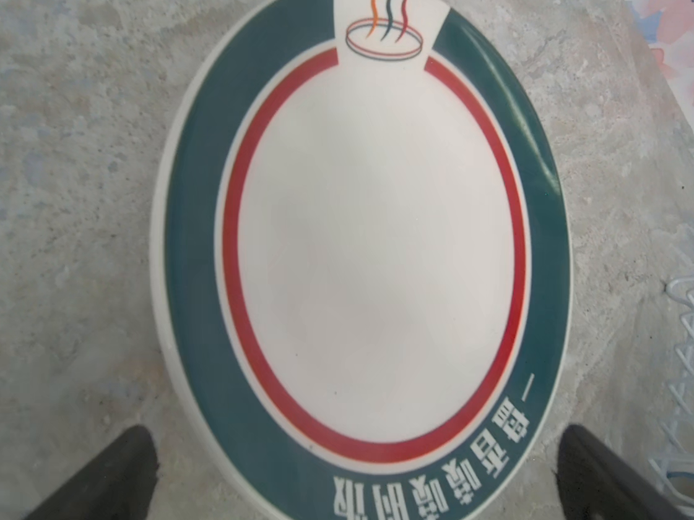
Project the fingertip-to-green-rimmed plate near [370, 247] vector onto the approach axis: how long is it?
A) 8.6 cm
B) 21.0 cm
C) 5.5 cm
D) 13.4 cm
A) 8.6 cm
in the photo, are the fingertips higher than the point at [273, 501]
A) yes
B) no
A) yes
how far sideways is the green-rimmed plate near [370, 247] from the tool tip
0.7 cm to the right
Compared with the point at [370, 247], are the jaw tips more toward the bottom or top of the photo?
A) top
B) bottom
B) bottom
